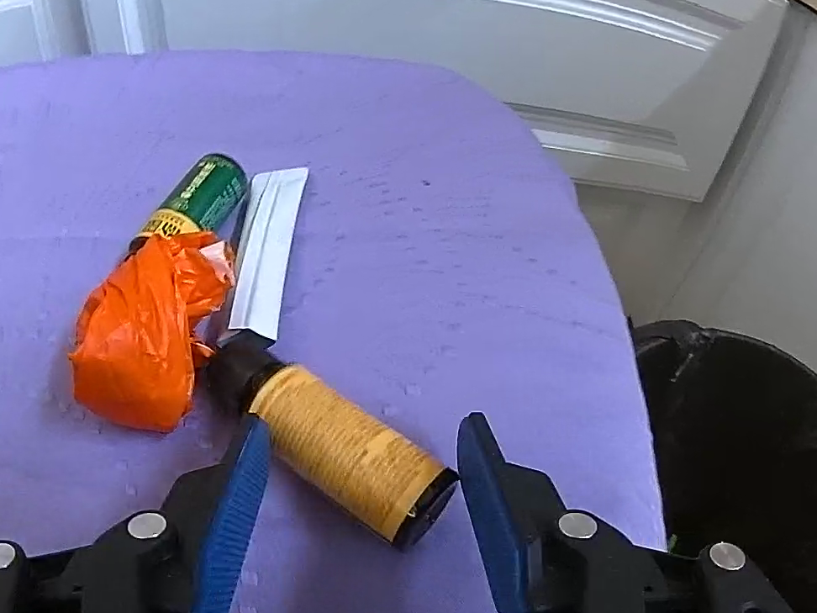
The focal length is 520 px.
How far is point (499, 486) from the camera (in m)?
0.089
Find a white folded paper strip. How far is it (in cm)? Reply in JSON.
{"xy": [267, 253], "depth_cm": 17.3}
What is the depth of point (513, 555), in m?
0.074
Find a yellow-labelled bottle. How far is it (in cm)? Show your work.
Location: (354, 445)
Endpoints: (297, 474), (349, 400)
Size in pixels = √((349 - 297)² + (474 - 400)²) = 90 px
Real size ≈ 2.2 cm
Distance from the camera = focal length · real size / size in pixels = 520 · 2.2 / 90 = 12.7 cm
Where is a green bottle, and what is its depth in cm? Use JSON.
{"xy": [199, 194], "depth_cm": 17.8}
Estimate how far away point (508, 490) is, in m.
0.088
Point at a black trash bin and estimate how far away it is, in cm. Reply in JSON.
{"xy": [775, 478], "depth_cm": 27.2}
